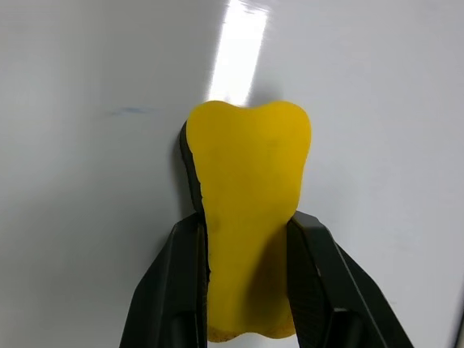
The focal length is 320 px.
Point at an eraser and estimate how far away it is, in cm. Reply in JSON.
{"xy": [247, 235], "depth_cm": 8.5}
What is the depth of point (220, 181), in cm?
8.3
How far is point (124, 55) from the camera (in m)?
0.094
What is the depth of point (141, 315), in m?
0.063
